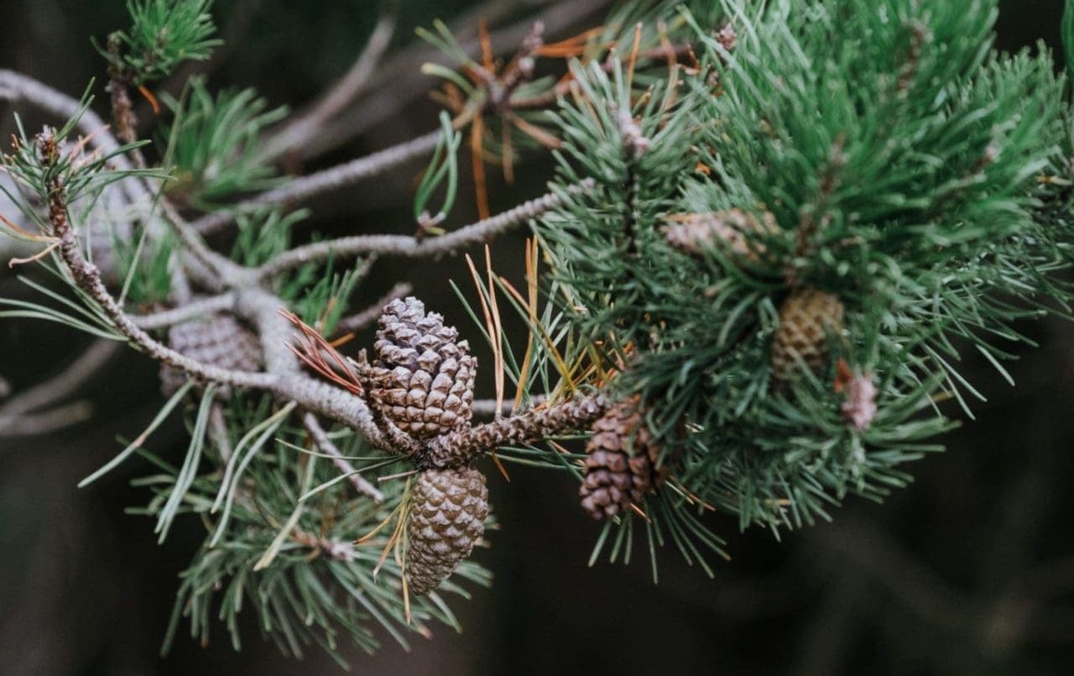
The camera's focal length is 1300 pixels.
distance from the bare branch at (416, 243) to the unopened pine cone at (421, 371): 11.4cm
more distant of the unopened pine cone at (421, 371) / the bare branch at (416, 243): the bare branch
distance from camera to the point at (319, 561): 52.3cm
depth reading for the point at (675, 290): 36.4cm
